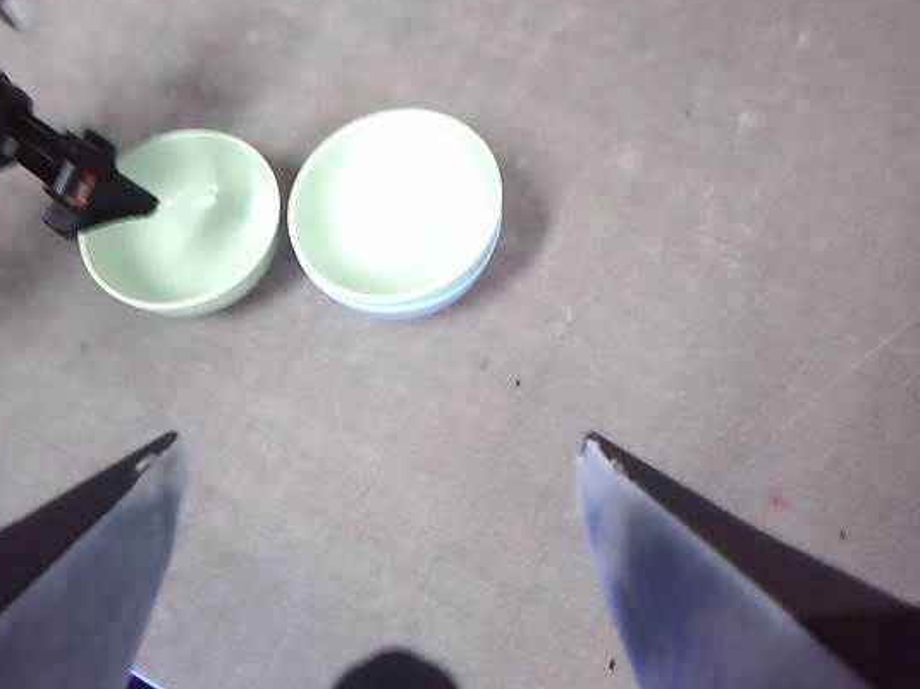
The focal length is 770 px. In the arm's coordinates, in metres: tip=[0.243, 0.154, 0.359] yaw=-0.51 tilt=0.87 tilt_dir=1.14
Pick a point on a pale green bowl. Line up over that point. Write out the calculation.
Pale green bowl: pixel (191, 258)
Where the gripper would land: (434, 642)
Gap right in the picture ≈ -0.165 m
Gap up in the picture ≈ 0.249 m
Picture right, in the arm's axes = (cos(yaw), sin(yaw)) = (cos(-0.51), sin(-0.51)) = (0.873, -0.488)
Picture up, in the arm's axes = (-sin(yaw), cos(yaw)) = (0.488, 0.873)
Move = gap right · picture right + gap up · picture up = -0.165 · (0.873, -0.488) + 0.249 · (0.488, 0.873) = (-0.023, 0.298) m
Goal = tip + move = (0.243, 0.154) + (-0.023, 0.298) = (0.220, 0.452) m
Length of the move = √((-0.023)² + 0.298²) = 0.299 m
Already lined up (within 0.02 m)? 0.299 ≥ 0.02, so no
